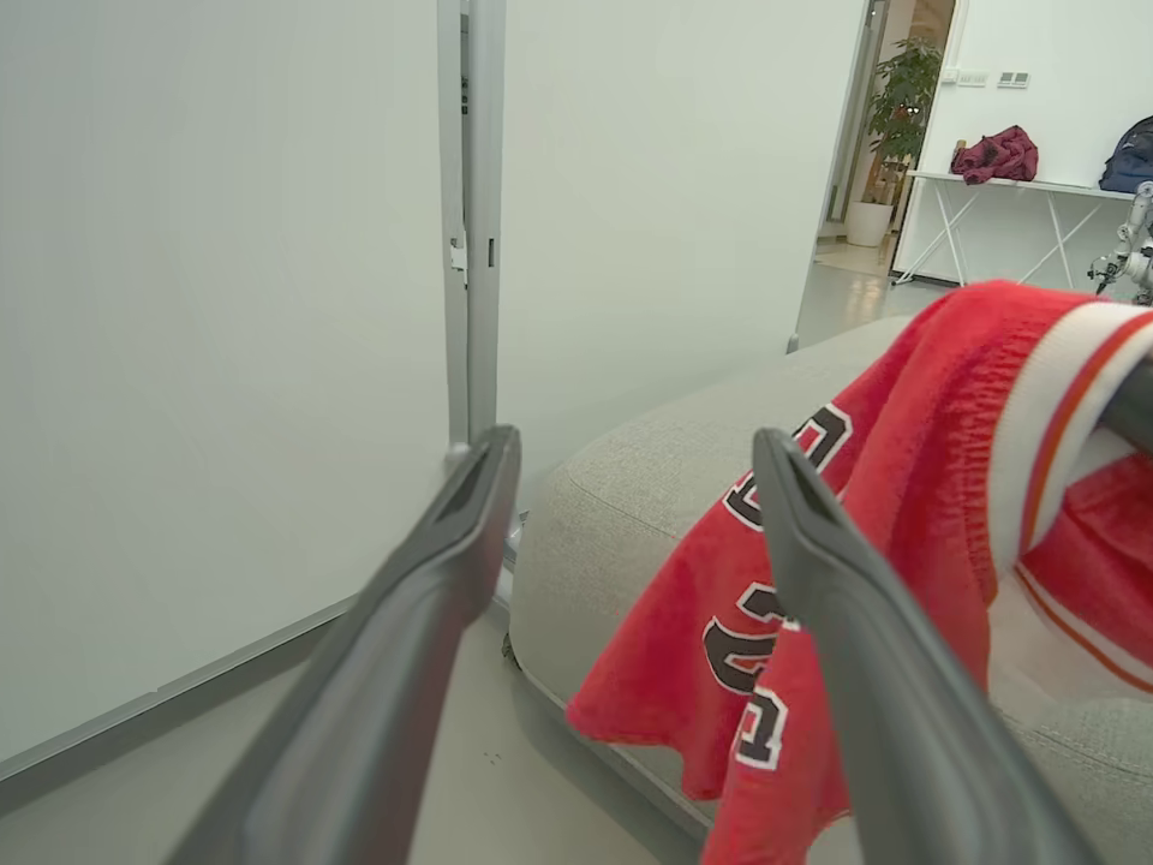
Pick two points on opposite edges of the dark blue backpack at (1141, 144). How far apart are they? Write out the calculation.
True size ≈ 37.2 cm
Edges: (1135, 192), (1146, 117)
Size in pixels = √((1146 − 1135)² + (192 − 117)²) = 76 px
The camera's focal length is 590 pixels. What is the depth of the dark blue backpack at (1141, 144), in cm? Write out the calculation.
Depth = focal length × true size ÷ size in pixels = 590 × 37.2 ÷ 76 = 288.8 cm
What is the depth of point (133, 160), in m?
0.434
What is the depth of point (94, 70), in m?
0.397
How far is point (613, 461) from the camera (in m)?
0.559
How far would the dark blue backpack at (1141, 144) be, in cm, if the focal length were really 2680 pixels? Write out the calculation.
Depth = focal length × true size ÷ size in pixels = 2680 × 37.2 ÷ 76 = 1311.8 cm
